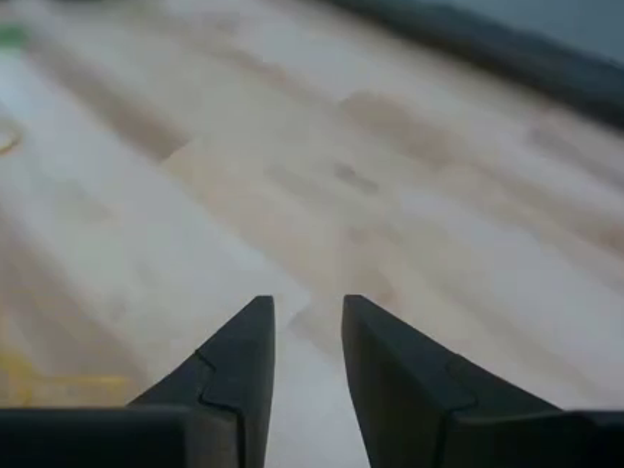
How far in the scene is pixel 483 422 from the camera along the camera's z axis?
0.055 metres

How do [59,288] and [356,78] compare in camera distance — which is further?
[356,78]

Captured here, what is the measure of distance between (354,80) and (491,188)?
0.137m

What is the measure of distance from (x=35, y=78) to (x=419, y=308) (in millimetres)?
363

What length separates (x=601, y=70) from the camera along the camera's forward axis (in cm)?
34.8

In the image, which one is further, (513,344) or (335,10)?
(335,10)

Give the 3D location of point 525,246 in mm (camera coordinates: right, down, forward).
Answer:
(121, 7, 283)

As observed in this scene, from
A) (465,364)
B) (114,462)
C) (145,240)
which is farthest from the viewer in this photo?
(145,240)

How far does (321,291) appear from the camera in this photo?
26.6 centimetres

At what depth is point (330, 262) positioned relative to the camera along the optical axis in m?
0.276

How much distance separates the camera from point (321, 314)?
25.7 centimetres

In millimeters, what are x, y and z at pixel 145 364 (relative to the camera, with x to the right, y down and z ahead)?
(-88, 69, 239)

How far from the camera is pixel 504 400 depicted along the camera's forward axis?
0.064 metres

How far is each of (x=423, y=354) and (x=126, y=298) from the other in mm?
223

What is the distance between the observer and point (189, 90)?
367 mm

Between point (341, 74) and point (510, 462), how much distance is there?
0.358 meters

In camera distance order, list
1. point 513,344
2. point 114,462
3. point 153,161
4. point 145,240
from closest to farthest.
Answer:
1. point 114,462
2. point 513,344
3. point 145,240
4. point 153,161

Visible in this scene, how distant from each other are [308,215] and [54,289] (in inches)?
6.26

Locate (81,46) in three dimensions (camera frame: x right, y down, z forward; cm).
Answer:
(-20.9, -17.0, 40.6)

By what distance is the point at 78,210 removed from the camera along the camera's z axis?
0.979ft

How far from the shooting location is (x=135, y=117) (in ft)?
1.147

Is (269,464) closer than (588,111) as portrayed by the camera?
Yes
